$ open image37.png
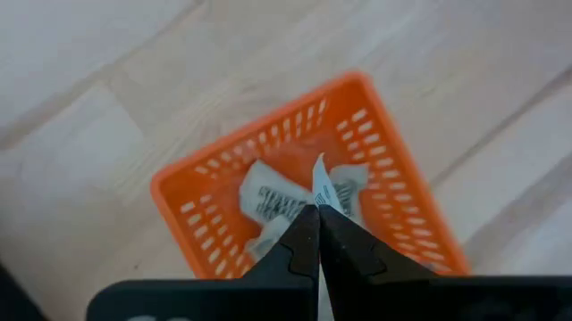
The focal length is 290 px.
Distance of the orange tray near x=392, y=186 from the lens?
6.2in
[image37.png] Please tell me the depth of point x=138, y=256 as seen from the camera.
7.2in
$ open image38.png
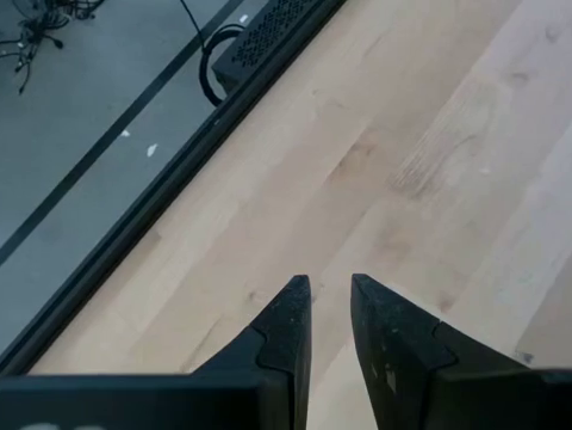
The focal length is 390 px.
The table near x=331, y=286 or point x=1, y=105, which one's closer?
the table near x=331, y=286
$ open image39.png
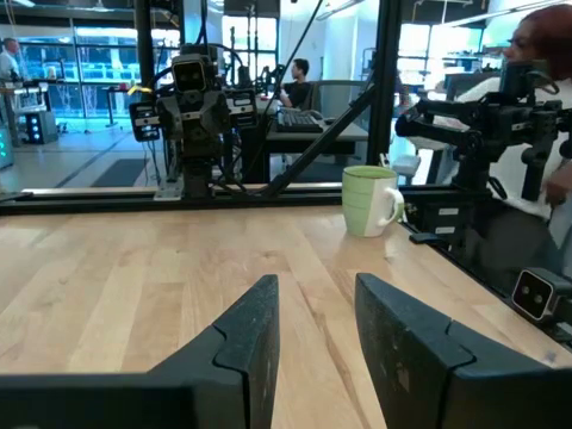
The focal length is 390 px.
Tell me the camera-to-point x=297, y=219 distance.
29.4in
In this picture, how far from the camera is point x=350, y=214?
26.3in
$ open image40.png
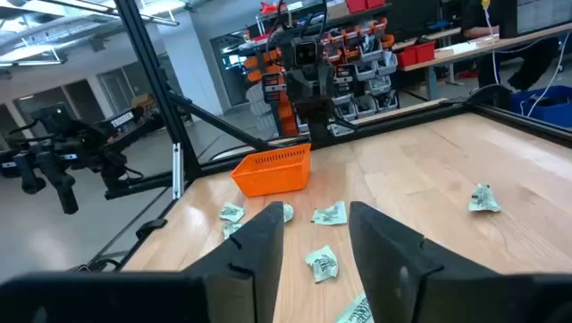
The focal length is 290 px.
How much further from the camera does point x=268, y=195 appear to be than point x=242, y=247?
19.7in
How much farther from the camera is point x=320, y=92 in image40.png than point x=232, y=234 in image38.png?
7.3in
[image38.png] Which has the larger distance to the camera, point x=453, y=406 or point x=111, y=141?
point x=111, y=141
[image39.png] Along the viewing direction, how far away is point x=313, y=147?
31.8in
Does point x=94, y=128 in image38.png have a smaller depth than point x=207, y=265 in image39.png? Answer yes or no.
no
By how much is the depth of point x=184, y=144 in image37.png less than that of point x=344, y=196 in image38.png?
5.9in
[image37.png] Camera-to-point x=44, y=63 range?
7.2in
